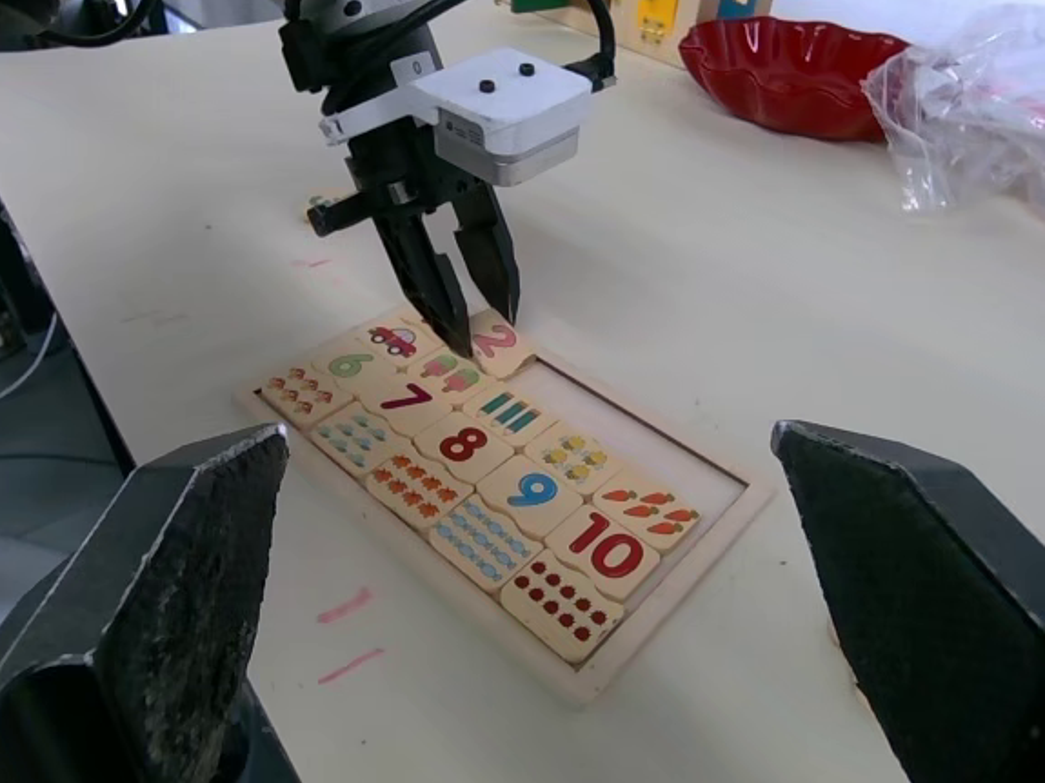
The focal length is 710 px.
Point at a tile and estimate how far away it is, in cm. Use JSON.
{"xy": [549, 596], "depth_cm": 24.5}
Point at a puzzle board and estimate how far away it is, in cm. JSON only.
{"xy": [566, 518], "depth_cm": 27.1}
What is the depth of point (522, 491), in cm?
28.0
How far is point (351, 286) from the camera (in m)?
0.39
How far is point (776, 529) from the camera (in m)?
0.27
